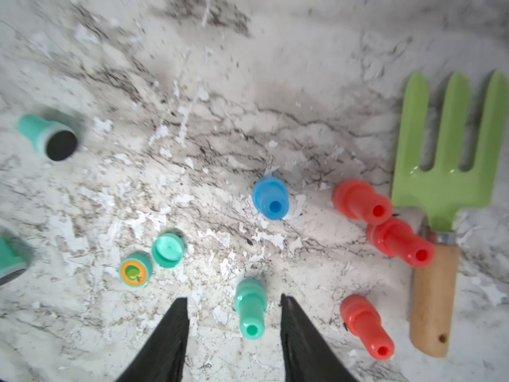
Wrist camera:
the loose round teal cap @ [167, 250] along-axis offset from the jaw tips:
8 cm.
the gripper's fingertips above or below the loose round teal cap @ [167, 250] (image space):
Below.
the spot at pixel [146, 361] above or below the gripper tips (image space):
Below.
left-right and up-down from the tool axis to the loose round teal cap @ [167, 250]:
5 cm left / 3 cm down.
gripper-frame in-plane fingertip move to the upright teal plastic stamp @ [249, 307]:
1 cm right / 6 cm down.
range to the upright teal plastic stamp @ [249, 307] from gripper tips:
7 cm.
